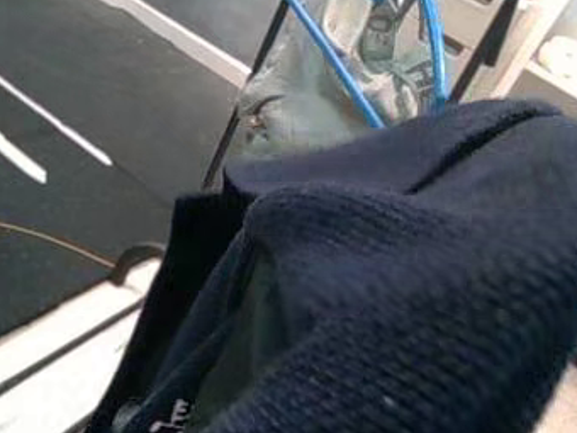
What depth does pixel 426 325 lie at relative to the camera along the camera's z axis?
83 mm

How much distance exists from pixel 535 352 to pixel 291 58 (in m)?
0.428

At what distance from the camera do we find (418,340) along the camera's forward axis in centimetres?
8.2

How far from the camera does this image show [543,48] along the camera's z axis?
68.15 inches

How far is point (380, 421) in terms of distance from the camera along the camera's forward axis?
0.078 metres

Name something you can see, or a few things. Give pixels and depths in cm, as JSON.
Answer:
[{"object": "garment", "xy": [391, 369], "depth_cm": 8.0}]

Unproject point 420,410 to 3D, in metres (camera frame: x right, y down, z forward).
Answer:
(0.015, 0.022, 0.079)

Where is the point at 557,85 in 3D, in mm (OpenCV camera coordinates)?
(662, -323, 1707)

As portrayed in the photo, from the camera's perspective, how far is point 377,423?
3.08 inches

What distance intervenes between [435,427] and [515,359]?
15 mm

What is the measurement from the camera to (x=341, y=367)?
8.2cm

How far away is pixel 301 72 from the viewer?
1.606 feet

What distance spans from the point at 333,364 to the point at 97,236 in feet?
4.093

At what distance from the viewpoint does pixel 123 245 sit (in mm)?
1297
